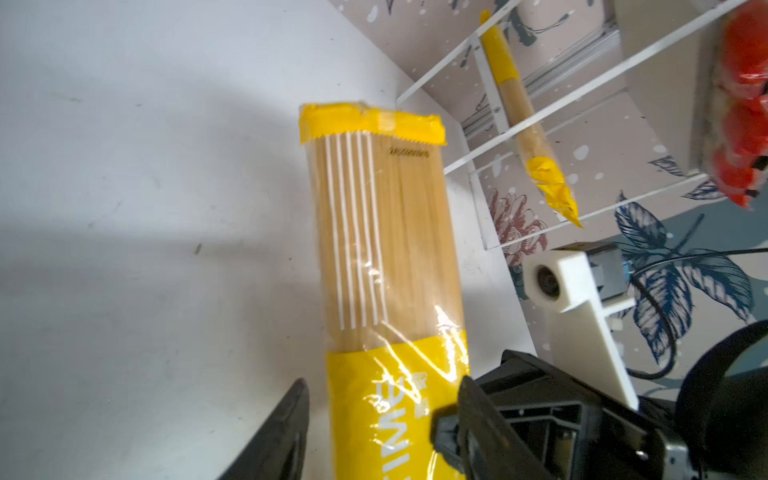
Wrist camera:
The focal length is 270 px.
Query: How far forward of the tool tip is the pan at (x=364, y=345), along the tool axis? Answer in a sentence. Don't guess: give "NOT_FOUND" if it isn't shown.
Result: NOT_FOUND
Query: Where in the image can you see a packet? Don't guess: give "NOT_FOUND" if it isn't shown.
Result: (x=386, y=249)
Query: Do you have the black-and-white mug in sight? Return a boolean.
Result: False
